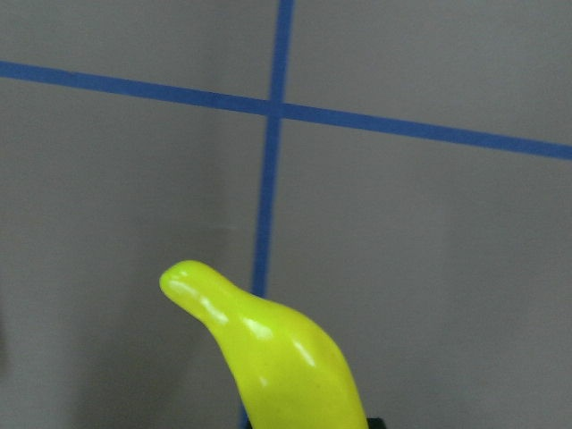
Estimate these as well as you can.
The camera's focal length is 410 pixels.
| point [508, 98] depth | 27.6 cm |
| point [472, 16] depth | 27.5 cm |
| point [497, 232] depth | 27.6 cm |
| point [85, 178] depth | 27.3 cm |
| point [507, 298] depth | 27.7 cm |
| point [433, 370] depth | 27.7 cm |
